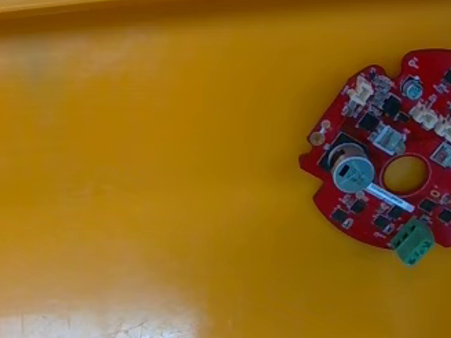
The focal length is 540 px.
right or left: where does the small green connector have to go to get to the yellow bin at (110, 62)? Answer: Left
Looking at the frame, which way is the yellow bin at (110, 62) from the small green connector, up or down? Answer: Up
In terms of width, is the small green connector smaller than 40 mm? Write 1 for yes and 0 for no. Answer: 1
